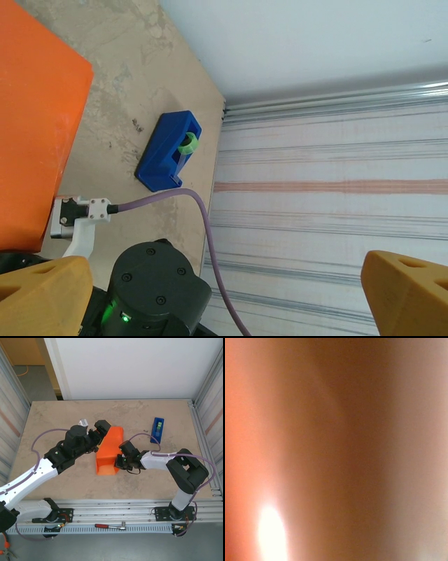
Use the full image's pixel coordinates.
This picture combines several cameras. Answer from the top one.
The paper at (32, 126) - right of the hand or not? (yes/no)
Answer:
No
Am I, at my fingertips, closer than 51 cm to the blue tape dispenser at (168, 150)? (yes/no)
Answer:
Yes
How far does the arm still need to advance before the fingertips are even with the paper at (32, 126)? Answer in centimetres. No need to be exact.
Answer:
Around 16 cm forward.
